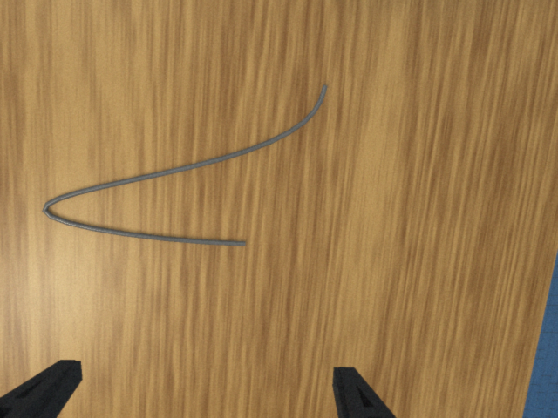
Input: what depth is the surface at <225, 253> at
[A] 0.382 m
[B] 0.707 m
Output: A
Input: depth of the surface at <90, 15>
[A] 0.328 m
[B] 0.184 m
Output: A
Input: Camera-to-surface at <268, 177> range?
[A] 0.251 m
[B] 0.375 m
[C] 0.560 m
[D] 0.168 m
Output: B
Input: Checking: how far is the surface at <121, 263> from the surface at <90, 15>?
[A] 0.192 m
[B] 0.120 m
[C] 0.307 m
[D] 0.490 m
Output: A
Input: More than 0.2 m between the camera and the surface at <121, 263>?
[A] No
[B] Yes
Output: B
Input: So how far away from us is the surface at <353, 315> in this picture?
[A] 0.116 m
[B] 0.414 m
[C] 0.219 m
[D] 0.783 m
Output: B
